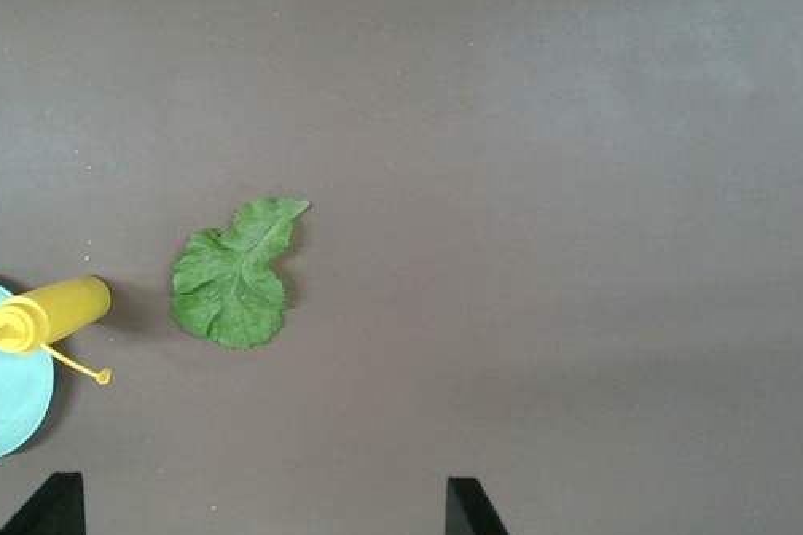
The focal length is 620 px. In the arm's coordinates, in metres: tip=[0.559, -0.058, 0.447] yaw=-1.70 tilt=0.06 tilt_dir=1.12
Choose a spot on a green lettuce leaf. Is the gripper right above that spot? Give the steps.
Green lettuce leaf: at (228, 292)
Going straight down, the gripper lands at: (323, 283)
Gap right in the picture ≈ -0.091 m
Gap up in the picture ≈ -0.006 m
Picture right, in the arm's axes = (cos(yaw), sin(yaw)) = (cos(-1.70), sin(-1.70)) = (-0.129, -0.992)
Picture up, in the arm's axes = (-sin(yaw), cos(yaw)) = (0.992, -0.129)
Move = gap right × picture right + gap up × picture up = -0.091 × (-0.129, -0.992) + (-0.006) × (0.992, -0.129) = (0.006, 0.091) m
Goal = tip + move = (0.559, -0.058) + (0.006, 0.091) = (0.565, 0.033) m
Length of the move = √(0.006² + 0.091²) = 0.091 m
Lined up (within 0.02 m)? 0.091 ≥ 0.02, so no
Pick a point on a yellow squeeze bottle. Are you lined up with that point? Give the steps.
Yellow squeeze bottle: at (37, 319)
Going straight down, the gripper lands at: (323, 283)
Gap right in the picture ≈ -0.218 m
Gap up in the picture ≈ -0.009 m
Picture right, in the arm's axes = (cos(yaw), sin(yaw)) = (cos(-1.70), sin(-1.70)) = (-0.129, -0.992)
Picture up, in the arm's axes = (-sin(yaw), cos(yaw)) = (0.992, -0.129)
Move = gap right × picture right + gap up × picture up = -0.218 × (-0.129, -0.992) + (-0.009) × (0.992, -0.129) = (0.019, 0.217) m
Goal = tip + move = (0.559, -0.058) + (0.019, 0.217) = (0.578, 0.159) m
Length of the move = √(0.019² + 0.217²) = 0.218 m
Lined up (within 0.02 m)? 0.218 ≥ 0.02, so no
